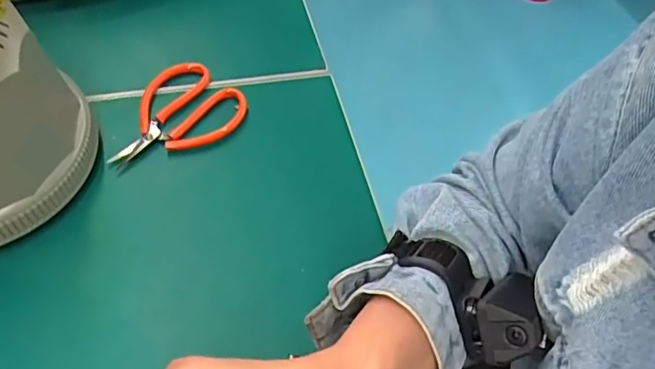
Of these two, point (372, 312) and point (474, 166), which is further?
point (474, 166)

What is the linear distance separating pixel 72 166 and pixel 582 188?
0.316 meters

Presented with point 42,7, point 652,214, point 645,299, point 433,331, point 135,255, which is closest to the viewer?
point 652,214

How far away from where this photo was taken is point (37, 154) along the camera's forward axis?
0.465m

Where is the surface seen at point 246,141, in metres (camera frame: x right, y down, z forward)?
(-0.064, -0.034, 0.416)

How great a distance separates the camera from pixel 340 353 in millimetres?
243

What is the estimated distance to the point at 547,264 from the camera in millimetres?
256

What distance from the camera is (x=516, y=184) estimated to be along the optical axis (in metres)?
0.311

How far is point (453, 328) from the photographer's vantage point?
0.926 ft

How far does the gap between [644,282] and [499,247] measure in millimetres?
118

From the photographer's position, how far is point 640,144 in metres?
0.198

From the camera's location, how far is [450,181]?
364 mm

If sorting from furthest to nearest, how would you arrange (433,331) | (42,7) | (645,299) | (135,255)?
(42,7) → (135,255) → (433,331) → (645,299)

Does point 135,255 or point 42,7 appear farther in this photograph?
point 42,7

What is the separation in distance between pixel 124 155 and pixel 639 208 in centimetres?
33.6

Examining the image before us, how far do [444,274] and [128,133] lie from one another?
26.3cm

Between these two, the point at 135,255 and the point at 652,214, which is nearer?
the point at 652,214

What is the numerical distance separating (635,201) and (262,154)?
0.269m

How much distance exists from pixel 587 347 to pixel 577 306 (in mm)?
18

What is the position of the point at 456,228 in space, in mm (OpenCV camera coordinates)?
(78, 27, 319)

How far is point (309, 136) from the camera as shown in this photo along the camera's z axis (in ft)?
1.400

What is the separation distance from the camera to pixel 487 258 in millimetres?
321

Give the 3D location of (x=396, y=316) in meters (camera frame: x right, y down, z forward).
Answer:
(0.035, 0.068, 0.268)
